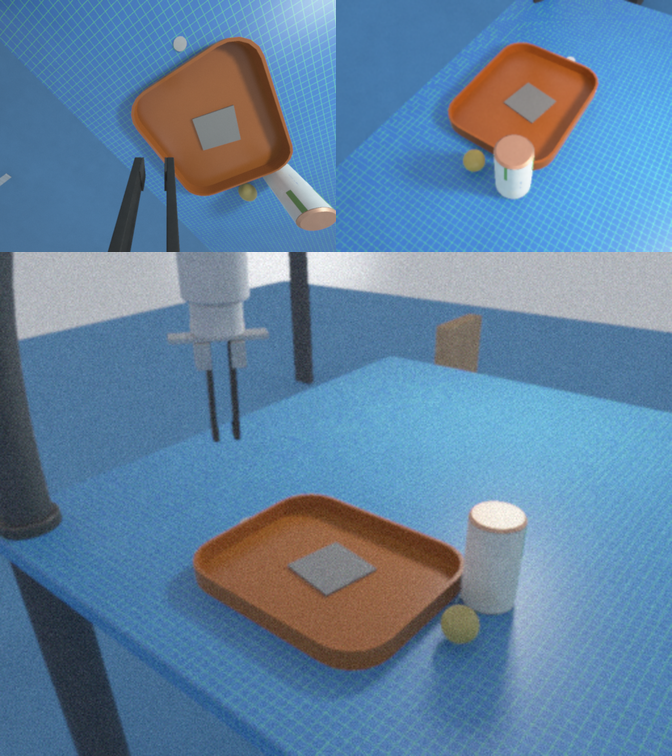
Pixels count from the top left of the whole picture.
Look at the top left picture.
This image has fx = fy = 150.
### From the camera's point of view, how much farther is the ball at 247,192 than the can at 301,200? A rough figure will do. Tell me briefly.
The difference in camera distance, the ball at 247,192 minus the can at 301,200, is 87 mm.

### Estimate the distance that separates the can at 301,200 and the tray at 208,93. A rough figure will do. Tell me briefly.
Taking depth into account, the can at 301,200 and the tray at 208,93 are 260 mm apart.

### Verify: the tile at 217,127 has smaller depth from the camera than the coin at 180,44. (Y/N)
N

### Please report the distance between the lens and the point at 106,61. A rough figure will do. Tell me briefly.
From the viewpoint of this photo, the point at 106,61 is 261 mm away.

